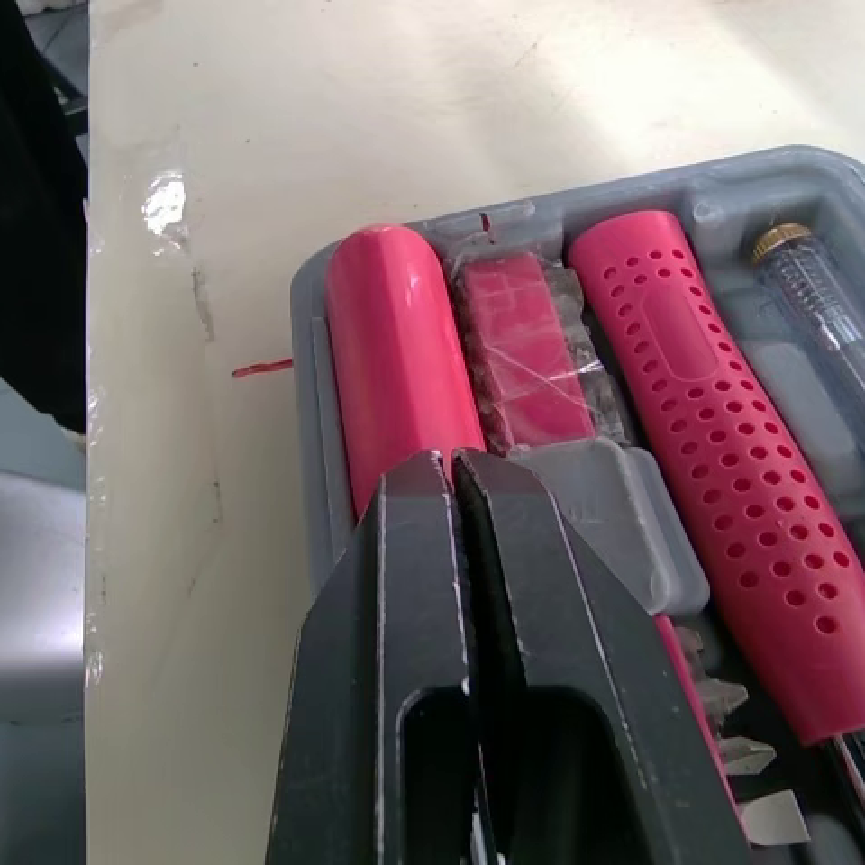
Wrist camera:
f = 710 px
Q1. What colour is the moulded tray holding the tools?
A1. Grey

Q2. What's the camera's distance to the smooth pink handle located at <395, 363>?
A2. 11.4 centimetres

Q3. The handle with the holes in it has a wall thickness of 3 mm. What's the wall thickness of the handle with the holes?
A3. The handle's wall thickness is 3 mm.

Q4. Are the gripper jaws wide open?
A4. No, nearly closed

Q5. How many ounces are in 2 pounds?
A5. There are 32 ounces in 2 pounds.

Q6. Can you estimate how wide the dotted pink grip located at <739, 487> actually is?
A6. 2.0 centimetres

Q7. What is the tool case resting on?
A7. A worn, cream-coloured tabletop

Q8. I'd like the real length of the dotted pink grip located at <739, 487>, please.
A8. 9.6 centimetres

